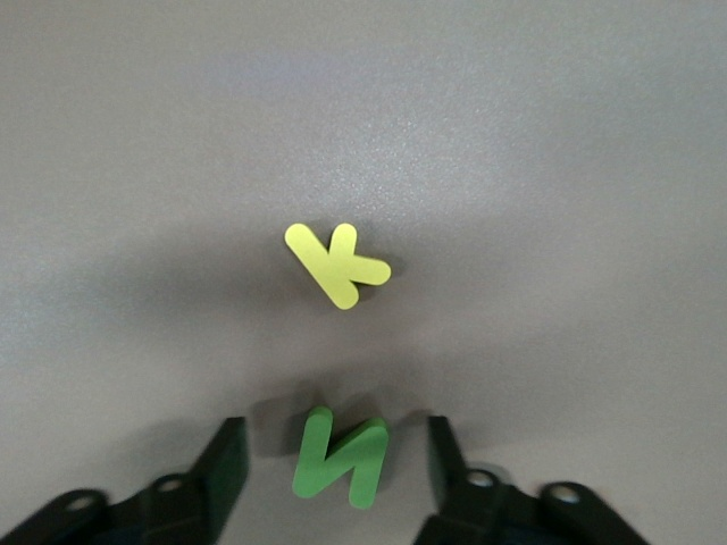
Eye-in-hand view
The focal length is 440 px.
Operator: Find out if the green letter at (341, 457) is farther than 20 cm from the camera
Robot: No.
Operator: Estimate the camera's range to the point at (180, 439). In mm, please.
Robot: I'd say 158 mm.
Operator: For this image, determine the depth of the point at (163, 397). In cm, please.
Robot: Approximately 15.6 cm.
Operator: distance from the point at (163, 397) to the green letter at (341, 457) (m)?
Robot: Approximately 0.067 m.
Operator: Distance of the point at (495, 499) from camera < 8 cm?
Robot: No.
